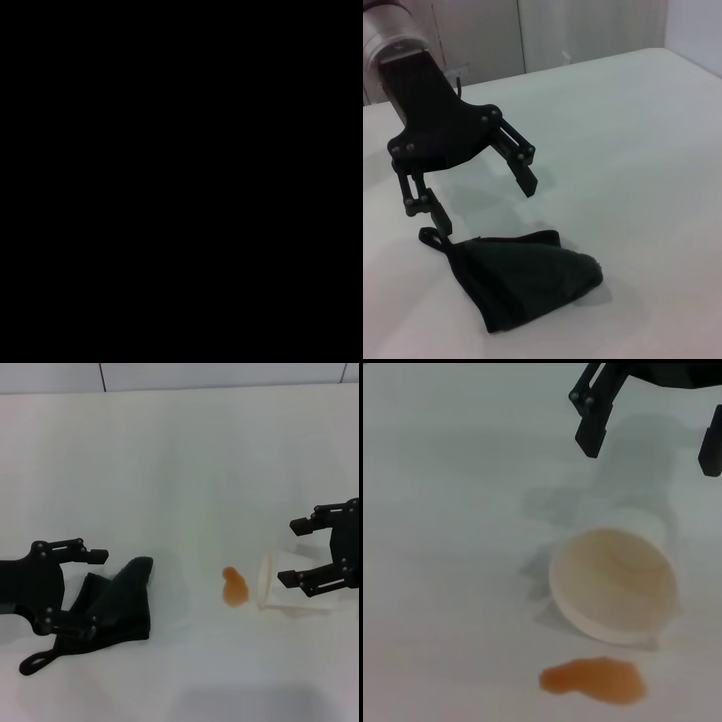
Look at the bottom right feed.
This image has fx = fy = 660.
| the cup @ [612, 580] span across | 7.6cm |
| closest between the cup @ [612, 580] and the stain @ [594, 678] | the stain |
| the stain @ [594, 678] → the cup @ [612, 580] length | 7.6cm |
